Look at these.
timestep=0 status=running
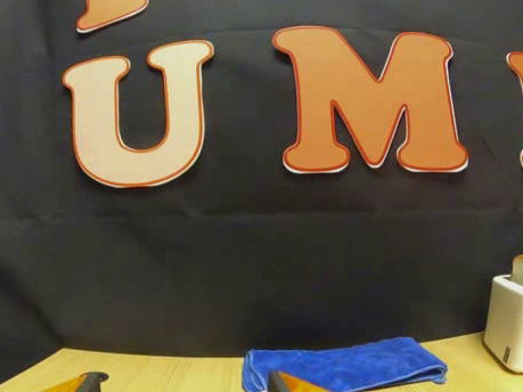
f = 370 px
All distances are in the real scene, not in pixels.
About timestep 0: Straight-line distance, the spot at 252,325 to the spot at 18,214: 431 mm.
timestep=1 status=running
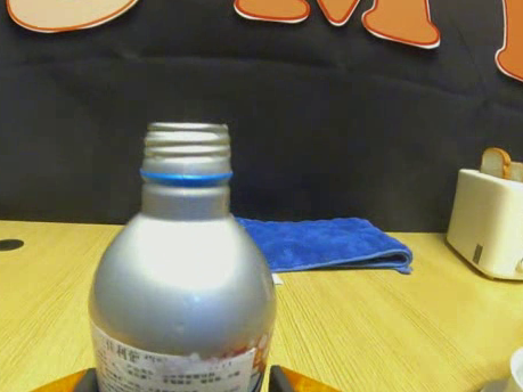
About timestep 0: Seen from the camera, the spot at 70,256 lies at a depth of 504 mm.
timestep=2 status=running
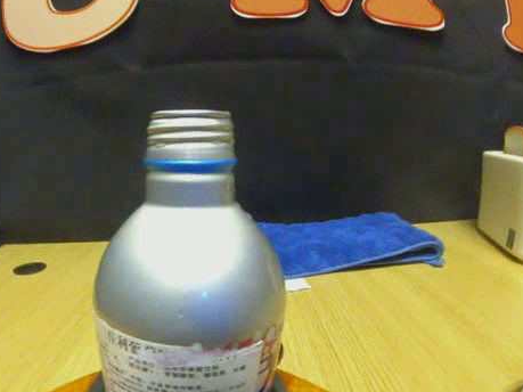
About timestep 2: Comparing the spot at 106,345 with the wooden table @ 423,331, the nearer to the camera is the spot at 106,345.
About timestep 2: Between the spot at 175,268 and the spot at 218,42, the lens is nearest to the spot at 175,268.
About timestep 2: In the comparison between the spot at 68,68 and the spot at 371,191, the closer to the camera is the spot at 68,68.
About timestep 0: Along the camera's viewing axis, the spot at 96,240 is 508 mm out.
